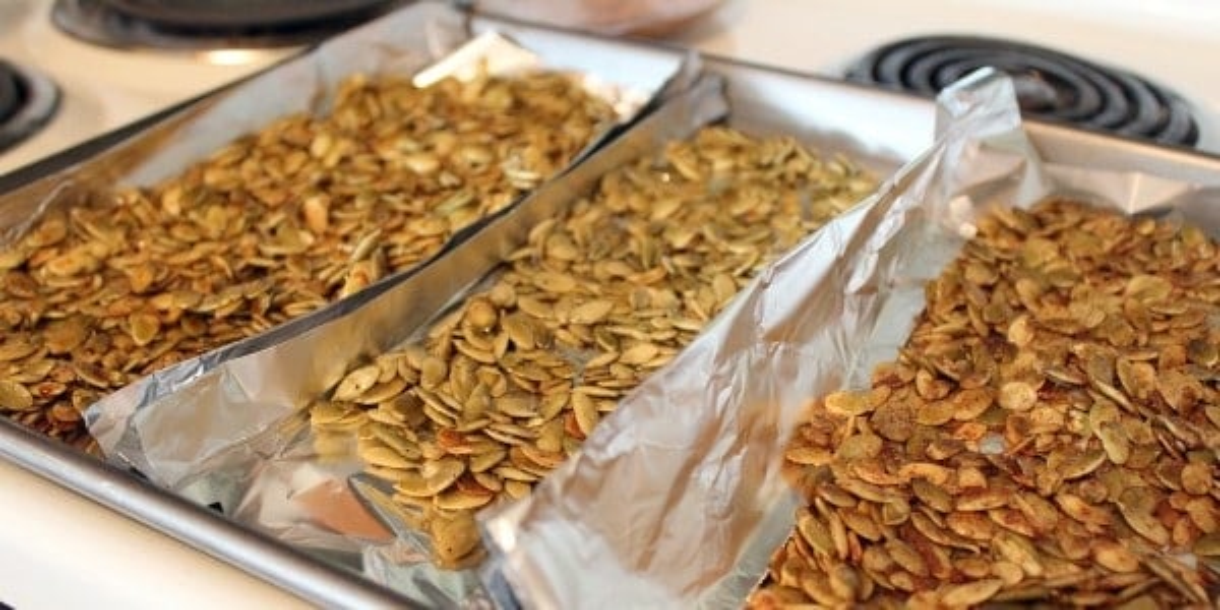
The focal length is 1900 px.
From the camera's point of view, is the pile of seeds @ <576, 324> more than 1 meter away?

no

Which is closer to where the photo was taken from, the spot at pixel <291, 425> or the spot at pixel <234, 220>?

the spot at pixel <291, 425>

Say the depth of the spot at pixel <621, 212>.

0.749 meters

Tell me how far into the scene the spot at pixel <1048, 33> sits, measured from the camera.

0.875 meters

